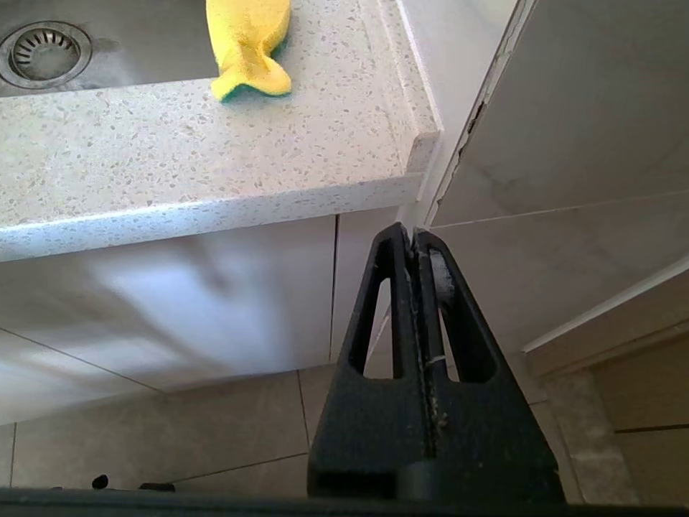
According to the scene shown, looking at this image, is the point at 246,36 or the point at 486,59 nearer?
the point at 486,59

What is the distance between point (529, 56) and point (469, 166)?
83mm

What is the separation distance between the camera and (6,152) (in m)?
0.297

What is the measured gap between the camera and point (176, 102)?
0.318 meters

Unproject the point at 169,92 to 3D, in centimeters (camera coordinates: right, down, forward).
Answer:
(-12.0, -11.4, 32.2)

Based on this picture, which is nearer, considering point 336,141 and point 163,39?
point 336,141

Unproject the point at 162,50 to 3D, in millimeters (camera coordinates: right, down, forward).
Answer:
(-233, -266, 597)

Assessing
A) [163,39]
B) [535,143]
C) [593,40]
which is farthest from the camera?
[163,39]

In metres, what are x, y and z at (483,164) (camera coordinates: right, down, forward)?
(0.084, -0.056, 0.275)

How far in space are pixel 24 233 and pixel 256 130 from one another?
15.4cm

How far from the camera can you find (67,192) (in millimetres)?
289

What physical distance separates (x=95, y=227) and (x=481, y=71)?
0.243 meters

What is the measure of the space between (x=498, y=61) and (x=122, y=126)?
0.791ft

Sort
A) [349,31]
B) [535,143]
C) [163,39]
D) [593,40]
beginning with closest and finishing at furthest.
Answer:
[593,40] < [535,143] < [349,31] < [163,39]

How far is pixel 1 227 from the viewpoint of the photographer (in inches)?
10.96

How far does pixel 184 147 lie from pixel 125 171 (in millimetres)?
39

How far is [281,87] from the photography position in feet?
1.029

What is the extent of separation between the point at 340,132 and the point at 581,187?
0.181 metres

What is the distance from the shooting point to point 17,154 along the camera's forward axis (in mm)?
297

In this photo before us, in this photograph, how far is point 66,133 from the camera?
305 mm

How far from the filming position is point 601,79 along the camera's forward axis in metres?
0.219

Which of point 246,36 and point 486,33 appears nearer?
point 486,33

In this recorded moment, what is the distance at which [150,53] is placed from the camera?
0.594 metres
